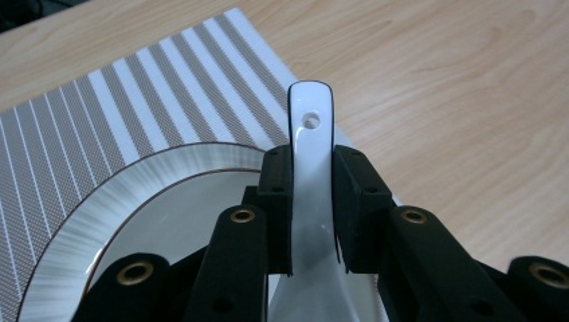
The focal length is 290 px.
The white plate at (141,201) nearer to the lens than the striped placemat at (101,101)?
Yes
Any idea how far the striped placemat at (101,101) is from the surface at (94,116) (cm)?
About 1.5 cm, straight-line.
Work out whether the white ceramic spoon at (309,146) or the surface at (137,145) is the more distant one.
Probably the surface at (137,145).
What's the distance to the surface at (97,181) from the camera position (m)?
0.213 m, roughly.
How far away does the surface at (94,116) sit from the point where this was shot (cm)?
23.8 cm.
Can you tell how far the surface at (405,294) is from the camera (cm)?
It's 6.5 cm away.
